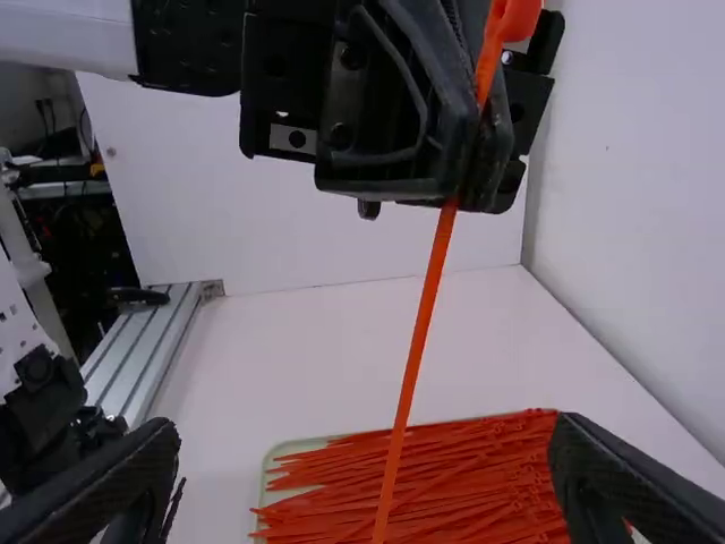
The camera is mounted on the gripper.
### Between the spot at (42, 112) and the spot at (308, 482), which is at greater depth?
A. the spot at (42, 112)
B. the spot at (308, 482)
A. the spot at (42, 112)

### how far the spot at (259, 33) from the spot at (225, 175)
A. 127.1 cm
B. 19.9 cm
C. 68.5 cm
D. 36.9 cm
C. 68.5 cm

### The spot at (259, 33) is how far from the camera?
A. 4.7 cm
B. 2.7 cm
C. 13.7 cm
D. 8.0 cm
C. 13.7 cm

### What's the depth to the spot at (225, 175)?
A. 38.9 cm
B. 78.1 cm
B. 78.1 cm

### For this image, determine the depth of the spot at (435, 130).
A. 2.3 cm
B. 4.5 cm
C. 8.9 cm
D. 1.2 cm
C. 8.9 cm

